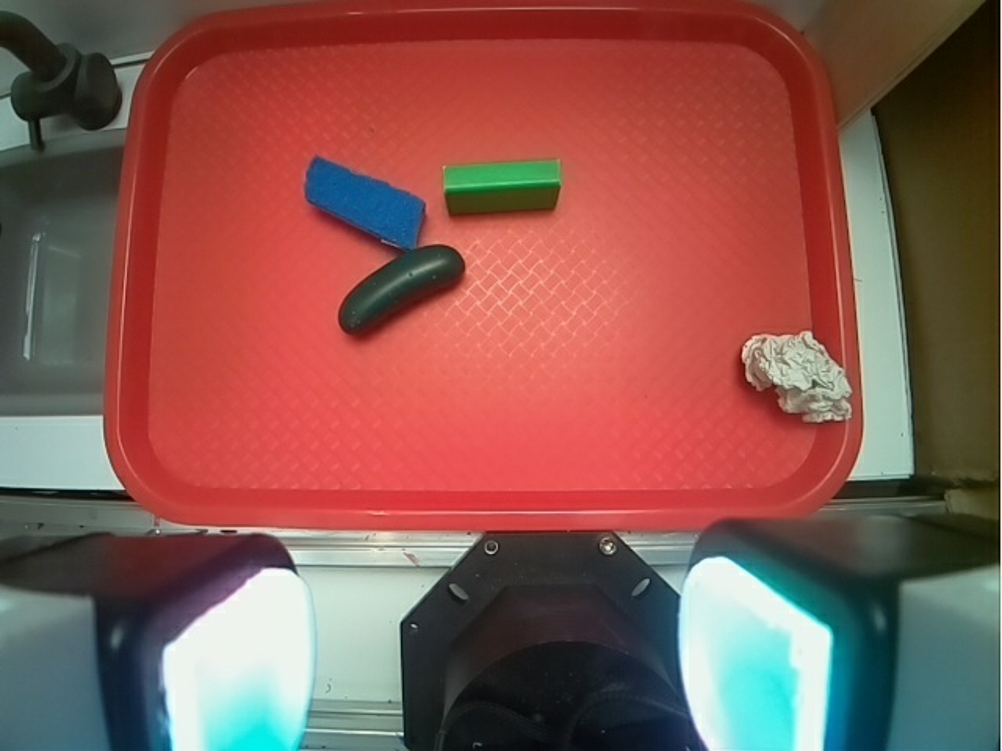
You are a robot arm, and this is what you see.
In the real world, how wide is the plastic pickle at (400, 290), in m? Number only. 0.024
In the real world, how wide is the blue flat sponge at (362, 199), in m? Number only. 0.028
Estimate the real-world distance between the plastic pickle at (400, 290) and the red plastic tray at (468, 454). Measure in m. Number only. 0.094
